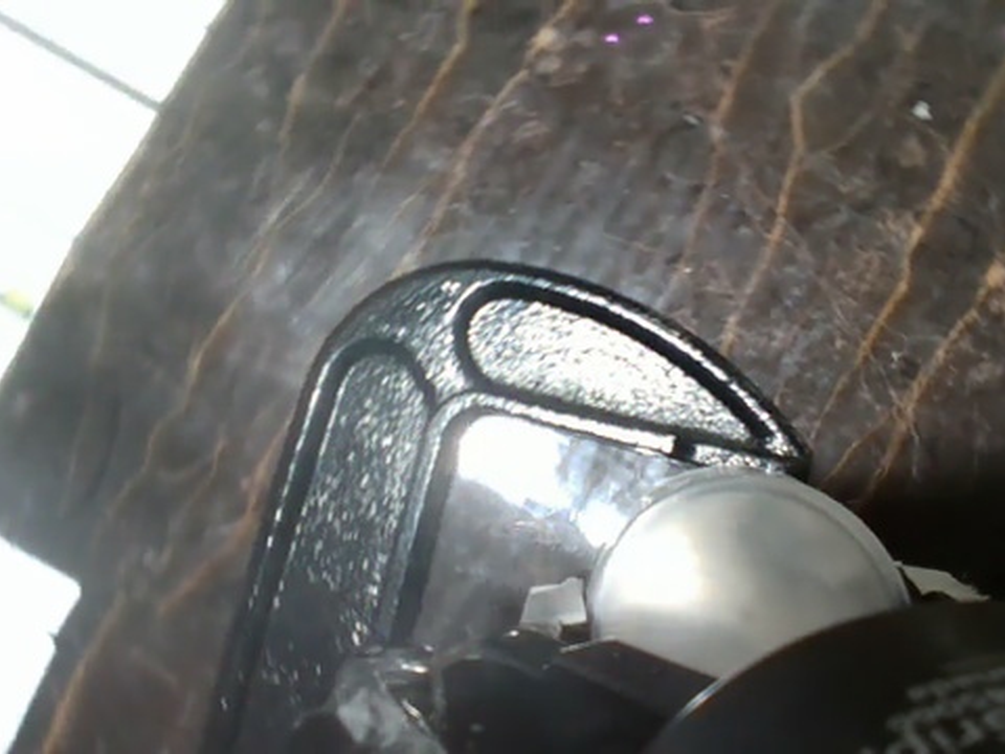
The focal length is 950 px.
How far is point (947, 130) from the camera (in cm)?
27.1
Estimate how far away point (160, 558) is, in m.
0.274
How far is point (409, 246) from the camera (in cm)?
27.7
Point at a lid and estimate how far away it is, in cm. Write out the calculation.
Position in the image: (746, 570)
Opposite edges: (590, 622), (850, 517)
Apparent size = √((850 - 590)² + (622 - 517)²) = 280 px
Actual size ≈ 5.7 cm
Depth = focal length × actual size / apparent size = 950 × 5.7 / 280 = 19.3 cm
